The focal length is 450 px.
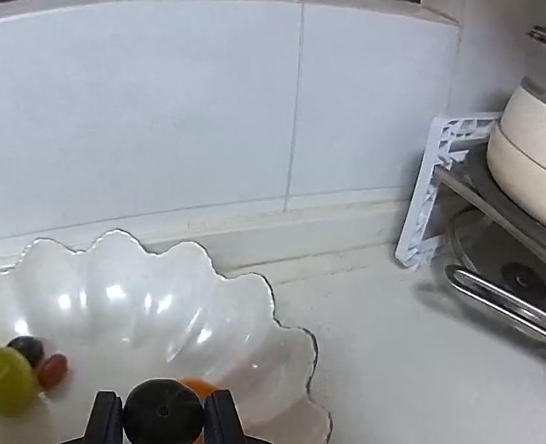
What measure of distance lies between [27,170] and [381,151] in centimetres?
33.2

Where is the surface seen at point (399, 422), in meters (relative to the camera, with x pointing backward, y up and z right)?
(-0.311, -0.145, 0.102)

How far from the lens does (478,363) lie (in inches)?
14.67

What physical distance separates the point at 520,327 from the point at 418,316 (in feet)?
0.351

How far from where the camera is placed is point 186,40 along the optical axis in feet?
1.052

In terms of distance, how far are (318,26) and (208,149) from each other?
0.466ft

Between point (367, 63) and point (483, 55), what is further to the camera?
point (483, 55)

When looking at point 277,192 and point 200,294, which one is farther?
point 277,192

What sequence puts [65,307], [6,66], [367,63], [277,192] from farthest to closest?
[277,192], [367,63], [65,307], [6,66]

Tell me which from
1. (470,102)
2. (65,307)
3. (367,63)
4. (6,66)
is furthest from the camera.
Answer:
(470,102)

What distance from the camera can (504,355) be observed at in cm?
38.4

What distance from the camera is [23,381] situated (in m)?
0.248

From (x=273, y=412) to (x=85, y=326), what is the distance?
0.546ft

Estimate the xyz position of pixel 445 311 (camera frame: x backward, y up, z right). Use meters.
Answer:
(-0.426, -0.082, 0.176)

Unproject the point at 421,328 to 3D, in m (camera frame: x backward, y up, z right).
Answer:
(-0.403, -0.093, 0.142)

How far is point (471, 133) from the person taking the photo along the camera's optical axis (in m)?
0.397

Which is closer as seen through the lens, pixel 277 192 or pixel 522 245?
pixel 277 192

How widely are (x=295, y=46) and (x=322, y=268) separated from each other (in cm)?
21.6

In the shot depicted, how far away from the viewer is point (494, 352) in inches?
15.27

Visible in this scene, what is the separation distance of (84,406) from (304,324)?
0.196 m

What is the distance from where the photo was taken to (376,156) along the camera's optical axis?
1.497 feet

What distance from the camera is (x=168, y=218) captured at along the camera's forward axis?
0.398 metres

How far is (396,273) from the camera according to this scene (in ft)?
1.532
